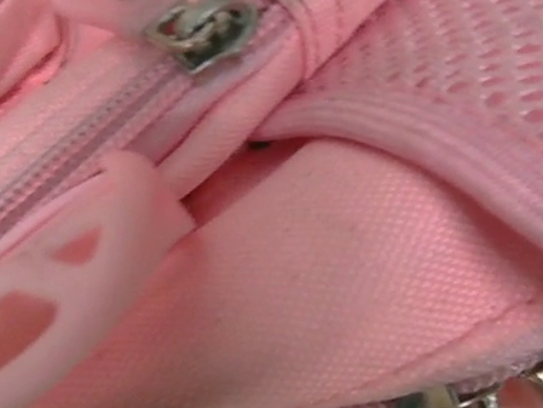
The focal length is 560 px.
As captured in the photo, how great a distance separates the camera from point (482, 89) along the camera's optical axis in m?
0.062

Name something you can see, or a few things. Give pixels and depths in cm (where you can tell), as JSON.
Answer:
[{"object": "student bag", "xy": [349, 283], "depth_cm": 5.8}, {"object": "metal zipper slider", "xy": [200, 26]}]

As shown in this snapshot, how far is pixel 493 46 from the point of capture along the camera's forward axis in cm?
6.5

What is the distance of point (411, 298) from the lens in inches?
2.23

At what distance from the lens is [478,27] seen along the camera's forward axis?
0.068 metres

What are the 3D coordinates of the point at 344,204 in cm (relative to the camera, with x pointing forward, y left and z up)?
(6.1, -0.8, 0.0)

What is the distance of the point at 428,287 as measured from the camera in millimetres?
57

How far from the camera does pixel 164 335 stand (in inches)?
2.39

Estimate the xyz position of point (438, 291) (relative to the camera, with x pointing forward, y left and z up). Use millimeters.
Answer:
(57, -17, -9)

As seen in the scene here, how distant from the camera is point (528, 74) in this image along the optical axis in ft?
0.202

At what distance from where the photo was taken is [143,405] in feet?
0.198

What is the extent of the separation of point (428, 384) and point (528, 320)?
0.48 inches

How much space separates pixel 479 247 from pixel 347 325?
0.63 inches
